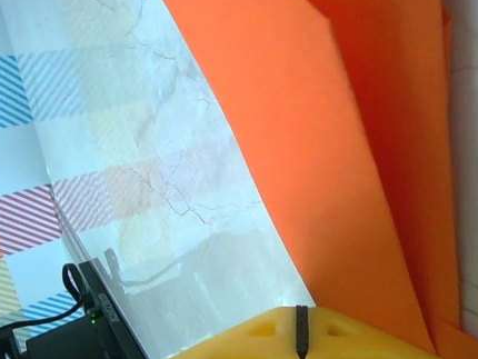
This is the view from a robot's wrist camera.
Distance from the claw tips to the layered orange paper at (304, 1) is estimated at 6.6 cm.
